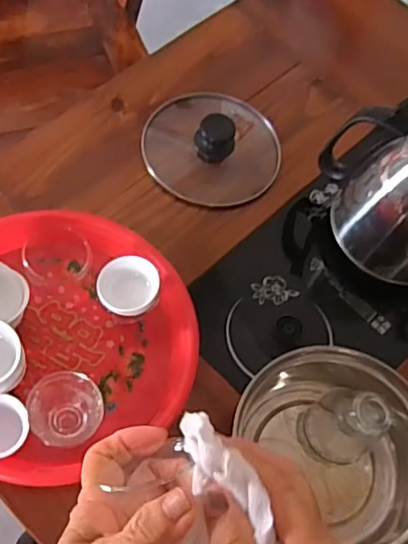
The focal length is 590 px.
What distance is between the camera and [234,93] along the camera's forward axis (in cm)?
71.7

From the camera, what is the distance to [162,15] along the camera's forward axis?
1.841 meters

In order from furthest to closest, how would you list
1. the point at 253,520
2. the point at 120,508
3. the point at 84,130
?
the point at 84,130
the point at 120,508
the point at 253,520

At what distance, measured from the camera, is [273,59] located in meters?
0.745

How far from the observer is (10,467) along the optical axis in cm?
45.7

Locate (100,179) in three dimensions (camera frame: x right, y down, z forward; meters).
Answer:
(-0.112, -0.098, 0.641)

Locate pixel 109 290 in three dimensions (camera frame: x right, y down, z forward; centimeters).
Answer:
(-8.6, 1.7, 52.7)

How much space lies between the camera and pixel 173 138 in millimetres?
676

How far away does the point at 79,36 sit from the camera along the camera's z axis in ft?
3.914

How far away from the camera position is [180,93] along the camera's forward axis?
2.308 ft

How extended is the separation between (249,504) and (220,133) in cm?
45.4

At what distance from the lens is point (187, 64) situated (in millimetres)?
726

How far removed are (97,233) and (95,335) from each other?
0.318 feet

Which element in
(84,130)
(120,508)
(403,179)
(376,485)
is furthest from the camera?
(84,130)

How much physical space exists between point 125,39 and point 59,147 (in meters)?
0.652

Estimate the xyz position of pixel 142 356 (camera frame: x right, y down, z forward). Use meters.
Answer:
(-0.058, 0.080, 0.547)

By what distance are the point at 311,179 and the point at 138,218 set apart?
0.194 metres

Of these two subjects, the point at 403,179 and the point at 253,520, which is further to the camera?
the point at 403,179

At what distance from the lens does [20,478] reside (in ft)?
1.499

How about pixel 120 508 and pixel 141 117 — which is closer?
pixel 120 508

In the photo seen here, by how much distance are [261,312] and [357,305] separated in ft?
0.336

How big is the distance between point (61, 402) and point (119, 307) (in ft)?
0.320
